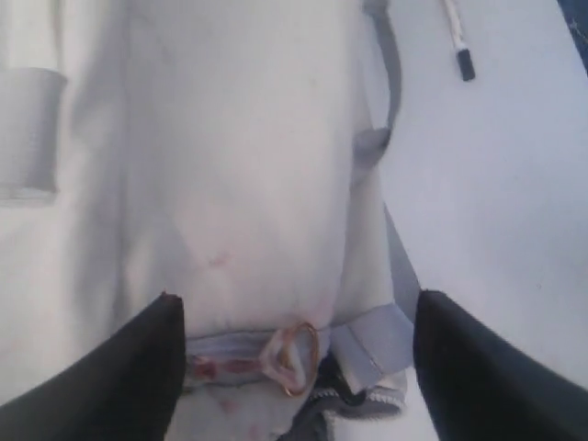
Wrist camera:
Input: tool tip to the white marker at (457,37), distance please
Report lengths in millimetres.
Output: 444
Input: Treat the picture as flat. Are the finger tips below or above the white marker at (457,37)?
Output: below
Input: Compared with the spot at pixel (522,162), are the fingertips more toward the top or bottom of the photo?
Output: bottom
